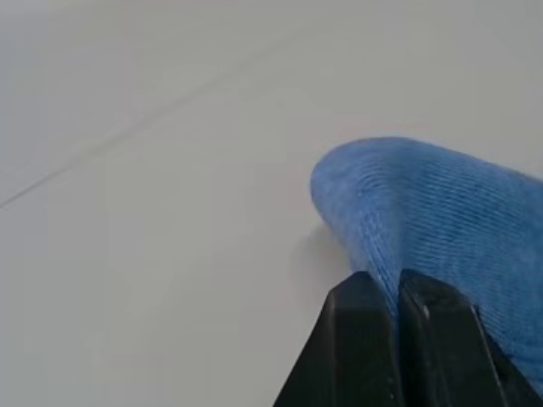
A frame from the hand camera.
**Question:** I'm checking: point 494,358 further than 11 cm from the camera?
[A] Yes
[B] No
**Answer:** B

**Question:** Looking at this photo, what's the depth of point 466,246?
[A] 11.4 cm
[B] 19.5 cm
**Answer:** A

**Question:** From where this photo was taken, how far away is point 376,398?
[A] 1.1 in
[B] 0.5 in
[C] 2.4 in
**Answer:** C

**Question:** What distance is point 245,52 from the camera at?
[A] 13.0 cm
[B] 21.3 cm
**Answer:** B

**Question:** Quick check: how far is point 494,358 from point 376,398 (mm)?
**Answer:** 16 mm

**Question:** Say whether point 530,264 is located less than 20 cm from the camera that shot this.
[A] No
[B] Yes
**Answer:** B

